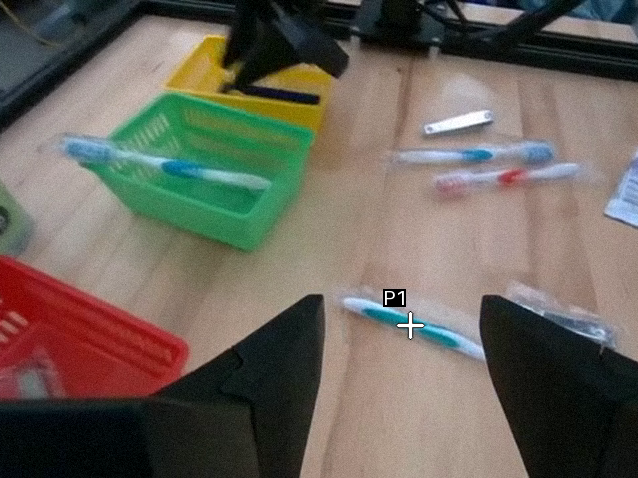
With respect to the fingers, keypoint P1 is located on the right.
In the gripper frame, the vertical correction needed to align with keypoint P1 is 10.8 centimeters down.
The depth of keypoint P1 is 31.2 centimeters.
